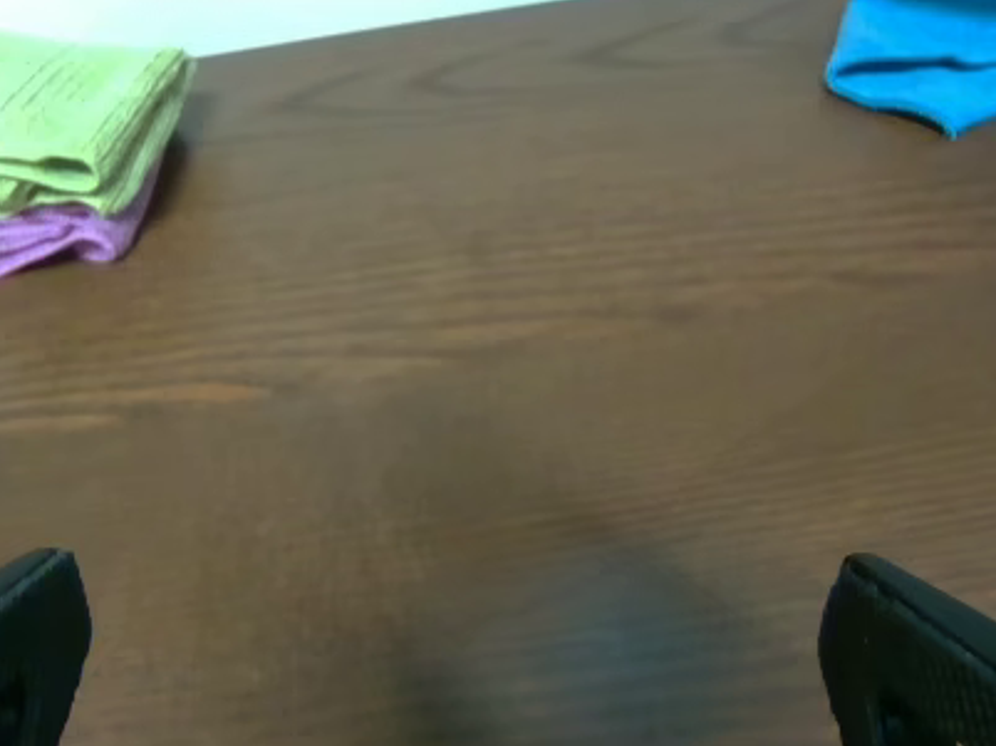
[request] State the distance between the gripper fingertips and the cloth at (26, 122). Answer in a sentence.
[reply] Measured from the fingertips, the cloth at (26, 122) is 38 cm away.
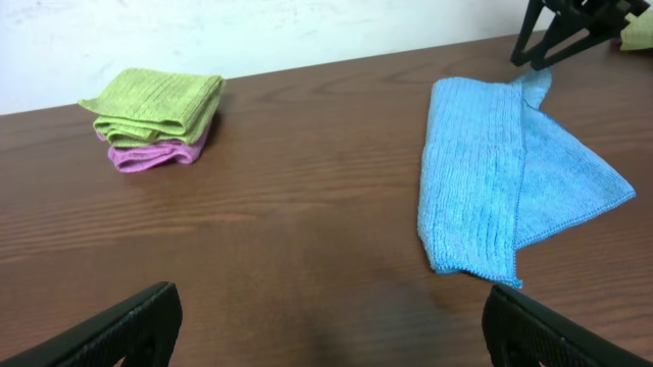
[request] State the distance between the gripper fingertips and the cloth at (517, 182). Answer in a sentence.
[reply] Measured from the fingertips, the cloth at (517, 182) is 28 cm away.
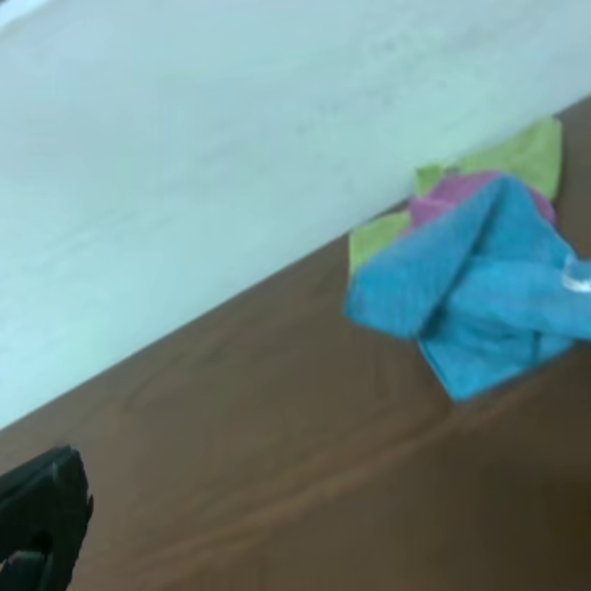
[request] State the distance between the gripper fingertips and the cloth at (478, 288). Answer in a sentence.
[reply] Measured from the fingertips, the cloth at (478, 288) is 30 cm away.
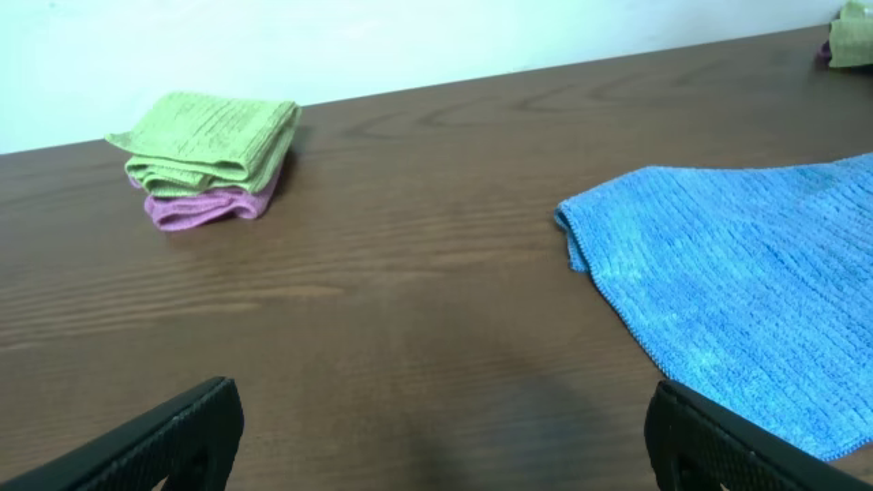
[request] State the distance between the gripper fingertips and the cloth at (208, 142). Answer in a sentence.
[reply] Measured from the fingertips, the cloth at (208, 142) is 38 cm away.
